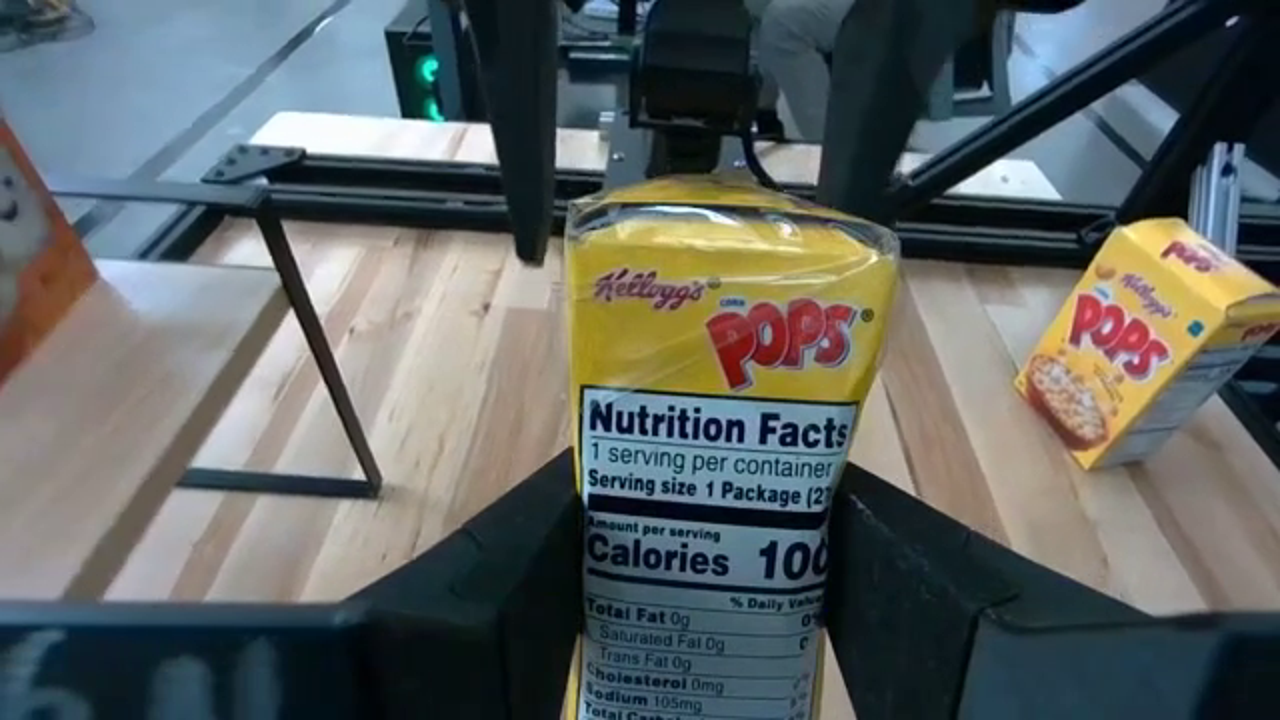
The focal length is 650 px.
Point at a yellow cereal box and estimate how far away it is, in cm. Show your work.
Position in the image: (1171, 311)
Opposite edges: (1051, 424), (1223, 252)
Apparent size = √((1223 - 1051)² + (424 - 252)²) = 243 px
True size ≈ 12.7 cm
Distance = focal length · true size / apparent size = 650 · 12.7 / 243 = 34.0 cm
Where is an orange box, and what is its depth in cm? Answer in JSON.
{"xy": [47, 267], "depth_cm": 21.2}
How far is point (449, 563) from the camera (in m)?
0.066
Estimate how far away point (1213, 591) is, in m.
0.328
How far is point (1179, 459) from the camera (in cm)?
39.0
